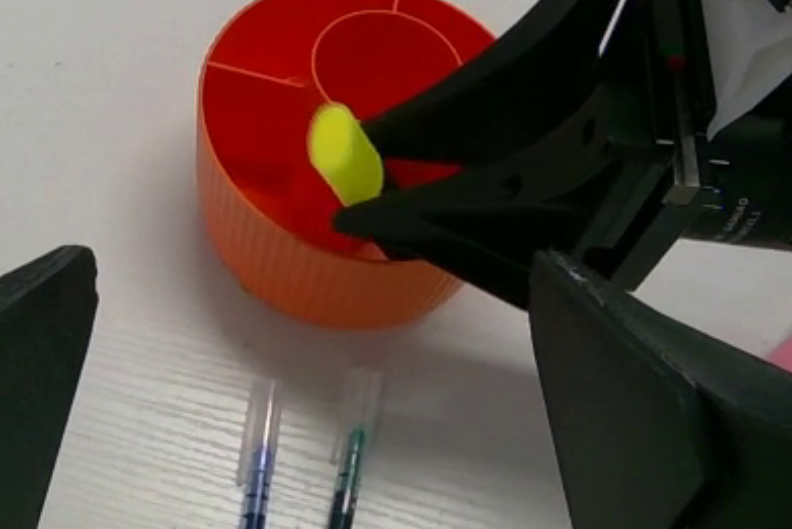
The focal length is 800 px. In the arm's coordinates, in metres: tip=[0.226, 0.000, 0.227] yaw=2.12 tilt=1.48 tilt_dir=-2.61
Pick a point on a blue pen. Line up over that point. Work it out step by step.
Blue pen: at (264, 402)
Where the gripper would land: (222, 506)
Gap right in the picture ≈ 0.015 m
Gap up in the picture ≈ 0.045 m
Picture right, in the arm's axes = (cos(yaw), sin(yaw)) = (cos(2.12), sin(2.12)) = (-0.522, 0.853)
Picture up, in the arm's axes = (-sin(yaw), cos(yaw)) = (-0.853, -0.522)
Move = gap right * picture right + gap up * picture up = 0.015 * (-0.522, 0.853) + 0.045 * (-0.853, -0.522) = (-0.046, -0.011) m
Goal = tip + move = (0.226, 0.000) + (-0.046, -0.011) = (0.180, -0.011) m
Distance to move = sqrt((-0.046)^2 + (-0.011)^2) = 0.047 m
Lined up before moving (within 0.02 m)? 0.047 >= 0.02, so no
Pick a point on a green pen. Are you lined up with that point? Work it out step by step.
Green pen: at (363, 386)
Where the gripper would land: (222, 506)
Gap right in the picture ≈ 0.060 m
Gap up in the picture ≈ 0.056 m
Picture right, in the arm's axes = (cos(yaw), sin(yaw)) = (cos(2.12), sin(2.12)) = (-0.522, 0.853)
Picture up, in the arm's axes = (-sin(yaw), cos(yaw)) = (-0.853, -0.522)
Move = gap right * picture right + gap up * picture up = 0.060 * (-0.522, 0.853) + 0.056 * (-0.853, -0.522) = (-0.079, 0.022) m
Goal = tip + move = (0.226, 0.000) + (-0.079, 0.022) = (0.147, 0.022) m
Distance to move = sqrt((-0.079)^2 + 0.022^2) = 0.082 m
Lined up (within 0.02 m)? 0.082 >= 0.02, so no
